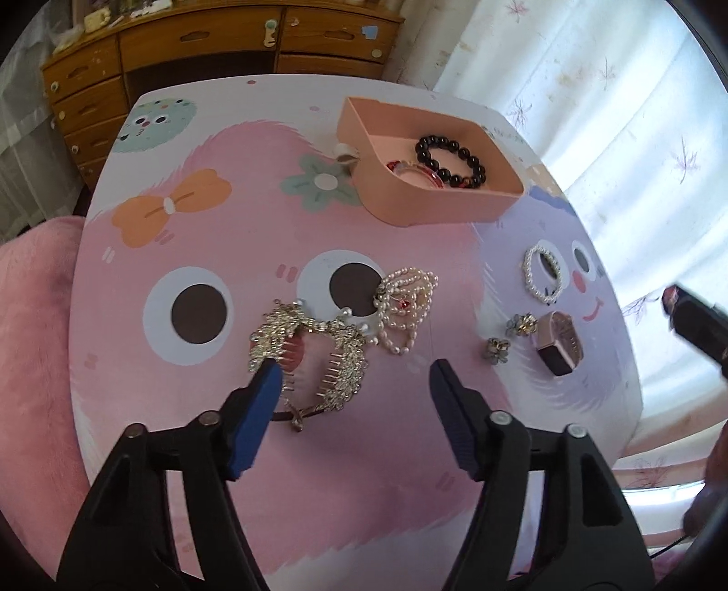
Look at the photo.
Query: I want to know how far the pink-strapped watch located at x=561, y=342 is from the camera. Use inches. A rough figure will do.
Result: Measured from the camera, the pink-strapped watch located at x=561, y=342 is 8 inches away.
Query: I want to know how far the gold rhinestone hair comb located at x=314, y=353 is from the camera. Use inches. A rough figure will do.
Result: Measured from the camera, the gold rhinestone hair comb located at x=314, y=353 is 7 inches away.
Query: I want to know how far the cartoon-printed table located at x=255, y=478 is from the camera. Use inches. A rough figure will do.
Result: Measured from the camera, the cartoon-printed table located at x=255, y=478 is 5 inches away.
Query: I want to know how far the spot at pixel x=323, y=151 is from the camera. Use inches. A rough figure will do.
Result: Measured from the camera, the spot at pixel x=323, y=151 is 10 inches away.
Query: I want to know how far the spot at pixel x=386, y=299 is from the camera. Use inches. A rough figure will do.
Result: Measured from the camera, the spot at pixel x=386, y=299 is 8 inches away.
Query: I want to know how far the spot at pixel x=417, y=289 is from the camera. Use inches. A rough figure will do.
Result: Measured from the camera, the spot at pixel x=417, y=289 is 8 inches away.
